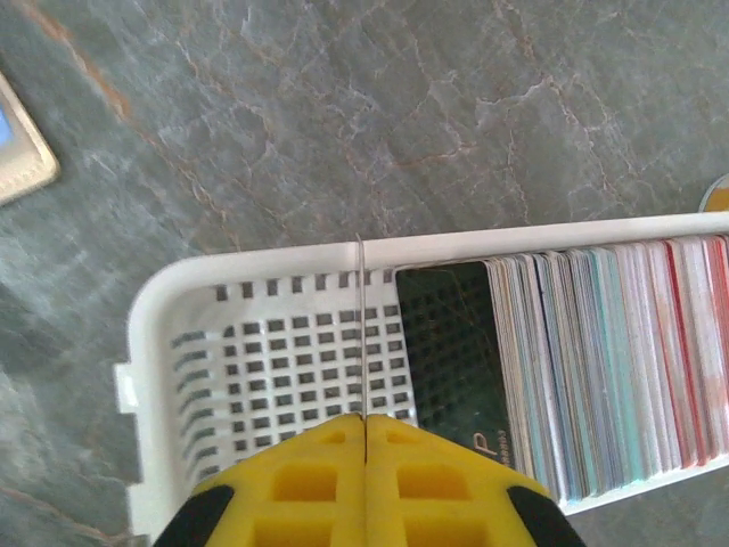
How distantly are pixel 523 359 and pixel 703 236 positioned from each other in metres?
0.095

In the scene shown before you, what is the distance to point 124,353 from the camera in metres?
0.163

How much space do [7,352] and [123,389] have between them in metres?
0.061

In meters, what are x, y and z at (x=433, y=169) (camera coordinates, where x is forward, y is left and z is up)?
(0.199, -0.029, 0.045)

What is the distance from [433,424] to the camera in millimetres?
173

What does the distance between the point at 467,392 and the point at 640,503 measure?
0.148 meters

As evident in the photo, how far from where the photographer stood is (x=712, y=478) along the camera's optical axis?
0.781 feet

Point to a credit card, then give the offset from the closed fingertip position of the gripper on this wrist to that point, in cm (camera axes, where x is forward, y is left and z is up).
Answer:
(360,332), offset (8.9, 0.4, 1.0)

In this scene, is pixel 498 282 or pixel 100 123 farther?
pixel 100 123

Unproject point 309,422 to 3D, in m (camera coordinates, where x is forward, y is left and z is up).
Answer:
(0.177, 0.024, -0.061)

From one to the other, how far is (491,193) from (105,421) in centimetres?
18.4

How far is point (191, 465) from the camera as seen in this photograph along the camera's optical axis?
5.83 inches

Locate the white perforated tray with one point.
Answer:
[229,364]

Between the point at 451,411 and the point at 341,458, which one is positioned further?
the point at 451,411

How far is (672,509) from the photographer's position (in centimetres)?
23.1

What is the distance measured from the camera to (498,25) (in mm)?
211

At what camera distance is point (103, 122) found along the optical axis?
16.3 cm

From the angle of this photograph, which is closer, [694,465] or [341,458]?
[341,458]

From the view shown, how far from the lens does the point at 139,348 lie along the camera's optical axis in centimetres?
12.7
